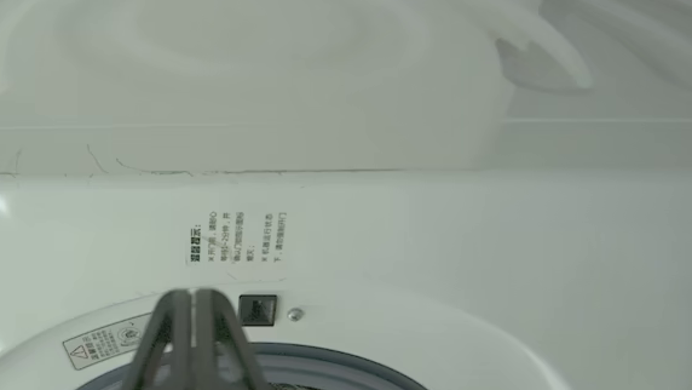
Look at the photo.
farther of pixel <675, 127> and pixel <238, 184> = pixel <675, 127>
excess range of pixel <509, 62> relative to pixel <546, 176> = 13.9 cm
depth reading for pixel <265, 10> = 54.0 cm
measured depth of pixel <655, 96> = 41.1 cm
